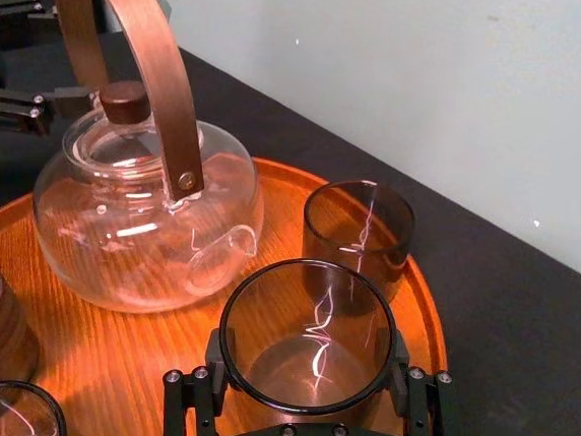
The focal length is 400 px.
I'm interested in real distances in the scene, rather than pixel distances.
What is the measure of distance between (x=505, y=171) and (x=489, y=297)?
112mm

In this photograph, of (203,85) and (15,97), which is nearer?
(15,97)

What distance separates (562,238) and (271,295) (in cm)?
25.7

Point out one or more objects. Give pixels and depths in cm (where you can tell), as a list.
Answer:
- round orange-brown wooden tray [108, 349]: 23.5 cm
- smoky cylindrical glass [307, 322]

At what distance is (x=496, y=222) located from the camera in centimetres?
34.9

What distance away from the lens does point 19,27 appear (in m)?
0.279

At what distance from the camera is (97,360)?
230 mm

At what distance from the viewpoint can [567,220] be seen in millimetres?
304

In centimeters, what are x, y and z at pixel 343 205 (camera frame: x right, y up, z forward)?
(3.6, 0.8, 27.0)

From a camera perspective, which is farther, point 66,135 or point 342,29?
point 342,29

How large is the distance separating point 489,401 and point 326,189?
15.6cm

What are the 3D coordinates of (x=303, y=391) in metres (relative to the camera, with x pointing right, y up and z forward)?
(0.006, -0.081, 0.186)

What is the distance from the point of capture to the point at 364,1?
36.7 cm

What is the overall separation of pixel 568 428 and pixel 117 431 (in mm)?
238

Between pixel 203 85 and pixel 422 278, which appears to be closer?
pixel 422 278

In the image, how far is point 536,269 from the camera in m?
0.301

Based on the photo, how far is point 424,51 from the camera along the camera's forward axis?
13.44 inches

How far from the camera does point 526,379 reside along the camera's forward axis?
232 millimetres
